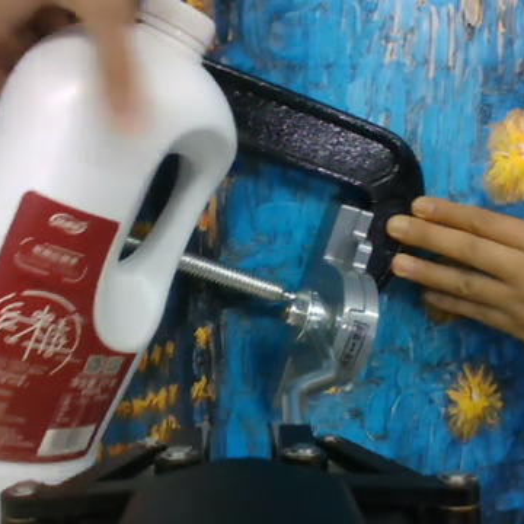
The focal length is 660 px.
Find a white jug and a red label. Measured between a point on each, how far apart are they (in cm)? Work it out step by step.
White jug: pixel (34, 277), depth ≈ 30.7 cm
Red label: pixel (24, 335), depth ≈ 31.4 cm
Gap across the image ≈ 2.9 cm
Depth gap = 31.4 − 30.7 = 0.7 cm
Total distance = √(gap across the image² + depth gap²) = √(2.9² + 0.7²) = 3.0 cm
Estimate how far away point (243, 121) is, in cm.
41.2
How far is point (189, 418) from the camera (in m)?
0.455
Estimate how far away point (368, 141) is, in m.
0.430
